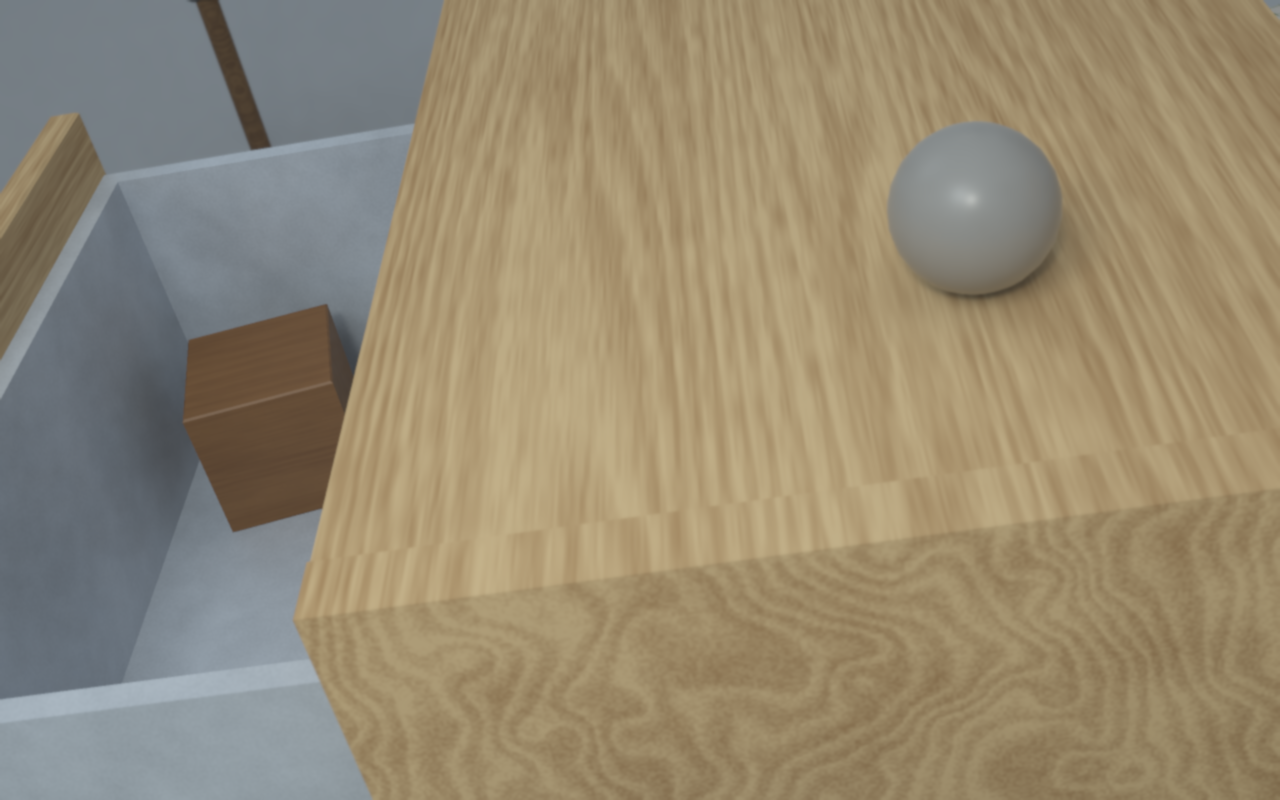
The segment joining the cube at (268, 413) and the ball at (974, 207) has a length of thirty-two centimetres.
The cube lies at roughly fifty-seven centimetres from the camera.
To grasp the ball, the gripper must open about four centimetres.
